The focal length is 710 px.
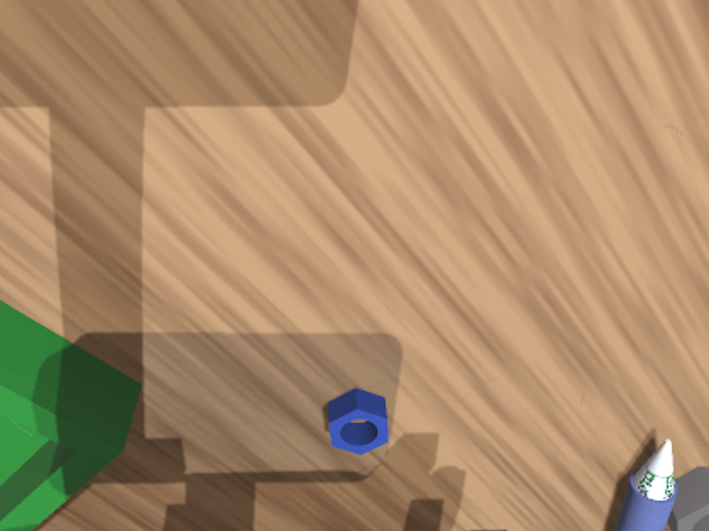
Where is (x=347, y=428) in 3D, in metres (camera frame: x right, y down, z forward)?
(-0.002, 0.037, 0.162)

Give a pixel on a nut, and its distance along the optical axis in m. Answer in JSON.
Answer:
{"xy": [357, 432], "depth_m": 0.162}

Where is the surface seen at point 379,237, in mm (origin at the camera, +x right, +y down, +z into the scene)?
(5, -5, 137)

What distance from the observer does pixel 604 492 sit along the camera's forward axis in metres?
0.183

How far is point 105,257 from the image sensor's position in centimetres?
13.6

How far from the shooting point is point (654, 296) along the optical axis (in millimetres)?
148

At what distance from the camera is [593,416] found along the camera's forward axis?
0.167 m

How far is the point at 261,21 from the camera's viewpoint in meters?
0.113

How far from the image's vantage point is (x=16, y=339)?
0.451 ft

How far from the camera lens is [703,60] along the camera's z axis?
12.0 centimetres

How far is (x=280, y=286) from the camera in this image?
142mm

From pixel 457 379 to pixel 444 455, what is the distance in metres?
0.025
